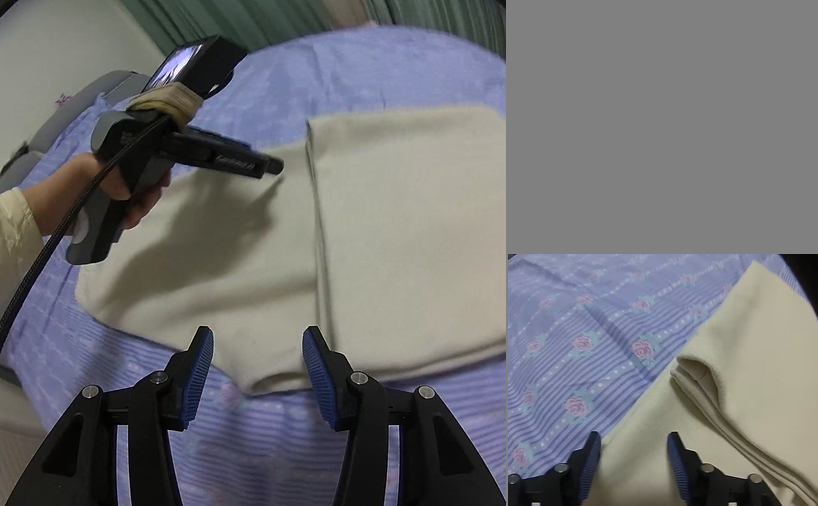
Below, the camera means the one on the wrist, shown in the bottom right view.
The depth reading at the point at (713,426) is 0.136 meters.
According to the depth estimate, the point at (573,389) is 0.154 meters from the camera.
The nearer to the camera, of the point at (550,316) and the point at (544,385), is the point at (544,385).
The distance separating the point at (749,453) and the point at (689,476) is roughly 0.084 meters.
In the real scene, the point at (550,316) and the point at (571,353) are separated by 0.084 meters, point to point.
